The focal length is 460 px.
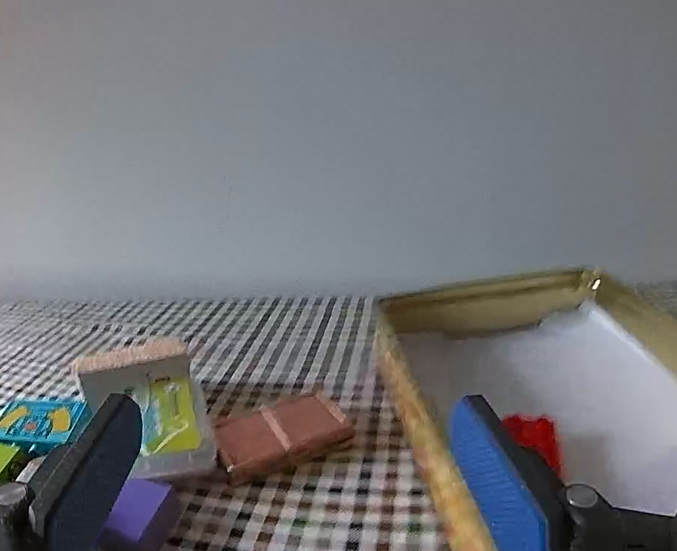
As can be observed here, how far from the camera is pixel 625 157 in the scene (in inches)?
16.54

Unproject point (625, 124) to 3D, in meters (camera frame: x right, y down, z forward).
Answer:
(0.309, -0.159, 0.408)

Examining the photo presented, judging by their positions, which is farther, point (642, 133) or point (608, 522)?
point (642, 133)

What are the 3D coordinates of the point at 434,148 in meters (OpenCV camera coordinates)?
(0.093, -0.121, 0.425)

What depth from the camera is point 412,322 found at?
0.340 meters

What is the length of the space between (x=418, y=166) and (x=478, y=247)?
103 mm

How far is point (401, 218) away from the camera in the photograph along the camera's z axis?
45.5 cm

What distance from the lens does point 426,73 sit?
399mm

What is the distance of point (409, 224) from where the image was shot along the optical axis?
45.8 cm

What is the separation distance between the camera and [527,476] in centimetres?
7.6

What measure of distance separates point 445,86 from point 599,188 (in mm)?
198

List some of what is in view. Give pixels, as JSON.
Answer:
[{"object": "brown flat box", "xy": [285, 434]}, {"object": "purple block", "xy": [144, 516]}, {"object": "red block", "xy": [535, 438]}]

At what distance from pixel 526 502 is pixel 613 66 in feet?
1.578

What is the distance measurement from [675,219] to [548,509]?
53.4cm

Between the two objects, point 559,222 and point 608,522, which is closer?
point 608,522

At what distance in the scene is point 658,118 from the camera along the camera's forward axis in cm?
40.2

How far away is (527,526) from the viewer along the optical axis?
6.7 cm
